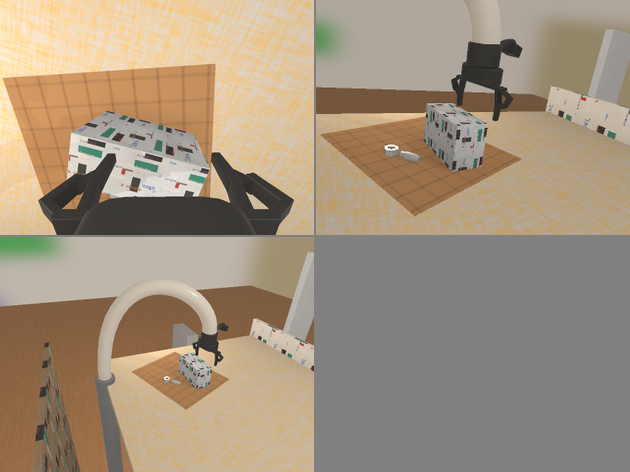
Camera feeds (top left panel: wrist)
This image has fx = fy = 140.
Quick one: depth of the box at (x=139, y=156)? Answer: around 6.0 inches
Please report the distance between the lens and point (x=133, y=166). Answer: around 6.2 inches
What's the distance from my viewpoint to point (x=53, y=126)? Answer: around 10.1 inches
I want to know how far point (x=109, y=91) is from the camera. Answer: around 9.1 inches
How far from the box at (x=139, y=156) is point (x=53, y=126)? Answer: around 8.0 inches
